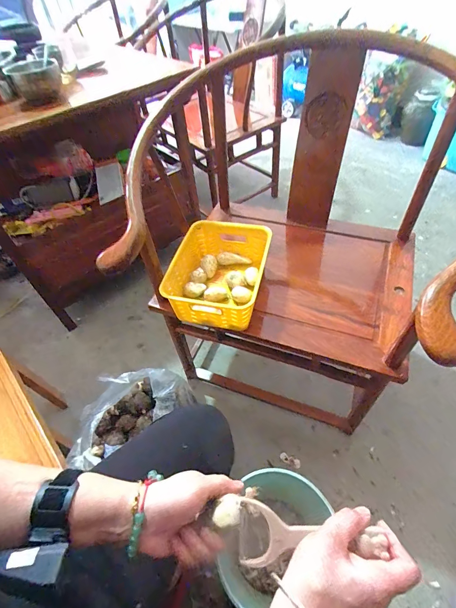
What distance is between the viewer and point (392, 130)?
70.58 inches

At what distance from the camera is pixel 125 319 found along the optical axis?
1.22 meters

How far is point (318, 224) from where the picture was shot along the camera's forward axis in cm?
88.3

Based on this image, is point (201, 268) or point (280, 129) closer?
point (201, 268)

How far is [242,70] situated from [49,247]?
37.67 inches

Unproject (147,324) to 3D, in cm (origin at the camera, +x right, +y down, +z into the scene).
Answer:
(-32.6, 8.2, 127.6)

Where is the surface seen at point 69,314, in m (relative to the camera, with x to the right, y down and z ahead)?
(-0.614, 0.040, 1.215)

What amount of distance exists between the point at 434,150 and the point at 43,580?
0.89m

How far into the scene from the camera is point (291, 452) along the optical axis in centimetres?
88.2

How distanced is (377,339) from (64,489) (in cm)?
58.3

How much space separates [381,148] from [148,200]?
1344 millimetres

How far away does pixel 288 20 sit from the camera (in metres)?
1.73

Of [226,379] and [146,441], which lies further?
[226,379]

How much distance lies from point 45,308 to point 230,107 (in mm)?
1191

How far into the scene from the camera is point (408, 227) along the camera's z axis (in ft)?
2.63

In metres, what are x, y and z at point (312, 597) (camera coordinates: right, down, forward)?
(0.069, 0.241, 0.258)

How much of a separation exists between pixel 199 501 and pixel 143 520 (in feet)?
0.18

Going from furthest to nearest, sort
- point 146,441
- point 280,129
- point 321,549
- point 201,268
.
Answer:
point 280,129
point 201,268
point 146,441
point 321,549

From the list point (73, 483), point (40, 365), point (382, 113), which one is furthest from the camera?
point (382, 113)

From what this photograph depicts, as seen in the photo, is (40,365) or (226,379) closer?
(226,379)

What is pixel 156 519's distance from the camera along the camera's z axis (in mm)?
308

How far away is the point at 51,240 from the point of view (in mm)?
1043

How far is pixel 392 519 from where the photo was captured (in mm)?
770
